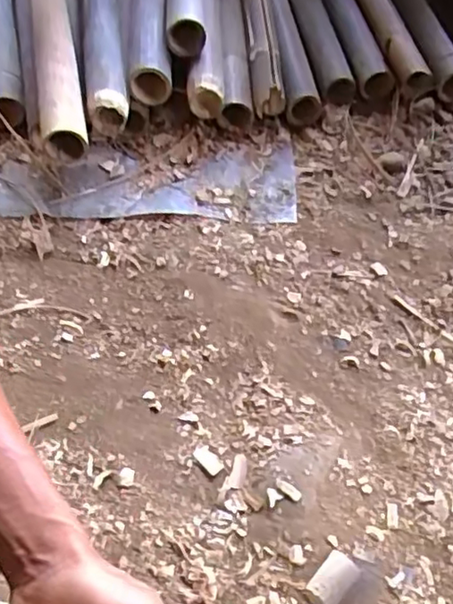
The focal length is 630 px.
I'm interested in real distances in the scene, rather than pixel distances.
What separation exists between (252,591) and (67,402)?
0.307 meters

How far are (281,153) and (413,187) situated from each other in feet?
0.695

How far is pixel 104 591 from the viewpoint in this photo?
0.340 metres

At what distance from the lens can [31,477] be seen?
37.2cm

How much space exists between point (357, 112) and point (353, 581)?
0.751 metres

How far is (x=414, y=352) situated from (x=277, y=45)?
56.9cm

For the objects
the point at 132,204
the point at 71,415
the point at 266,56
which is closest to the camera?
the point at 71,415

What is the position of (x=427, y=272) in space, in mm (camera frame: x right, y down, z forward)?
(283, -41, 887)

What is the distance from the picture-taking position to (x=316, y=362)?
79.4 cm

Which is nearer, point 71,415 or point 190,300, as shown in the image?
point 71,415

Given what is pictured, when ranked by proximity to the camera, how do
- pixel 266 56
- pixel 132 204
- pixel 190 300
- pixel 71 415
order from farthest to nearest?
pixel 266 56 → pixel 132 204 → pixel 190 300 → pixel 71 415

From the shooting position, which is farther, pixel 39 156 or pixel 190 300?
pixel 39 156

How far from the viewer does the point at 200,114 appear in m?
0.976

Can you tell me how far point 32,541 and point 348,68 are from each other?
971mm

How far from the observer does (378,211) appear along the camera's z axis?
95.8cm

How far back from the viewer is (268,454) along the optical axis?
0.696 meters

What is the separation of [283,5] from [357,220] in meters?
0.470

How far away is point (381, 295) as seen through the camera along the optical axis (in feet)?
2.821

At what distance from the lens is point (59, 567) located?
34.7 cm

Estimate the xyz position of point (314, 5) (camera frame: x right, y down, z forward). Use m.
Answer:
(0.156, -0.517, 1.157)

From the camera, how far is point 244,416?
0.735 meters

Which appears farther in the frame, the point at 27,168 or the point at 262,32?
the point at 262,32

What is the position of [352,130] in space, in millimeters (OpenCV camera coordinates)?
(206, -278, 1054)
